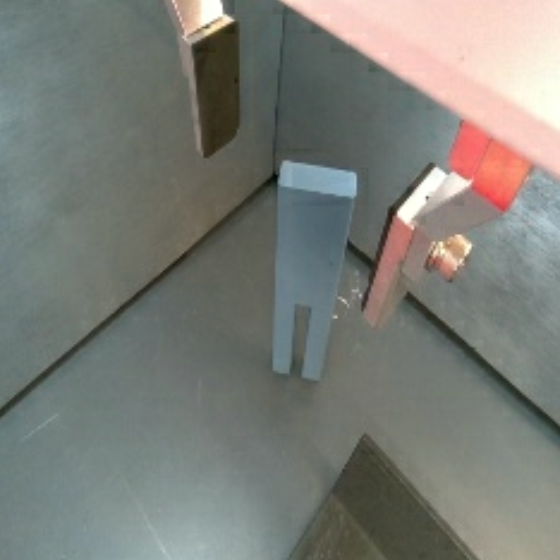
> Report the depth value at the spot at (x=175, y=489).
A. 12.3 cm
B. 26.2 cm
B
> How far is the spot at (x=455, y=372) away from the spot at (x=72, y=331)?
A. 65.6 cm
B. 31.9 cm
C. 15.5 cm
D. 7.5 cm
B
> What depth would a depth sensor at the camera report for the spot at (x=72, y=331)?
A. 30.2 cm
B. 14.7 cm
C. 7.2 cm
A
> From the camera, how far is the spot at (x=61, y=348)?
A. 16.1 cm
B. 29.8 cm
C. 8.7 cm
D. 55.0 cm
B
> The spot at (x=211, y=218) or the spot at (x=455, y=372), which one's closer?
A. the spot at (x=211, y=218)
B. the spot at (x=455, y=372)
B
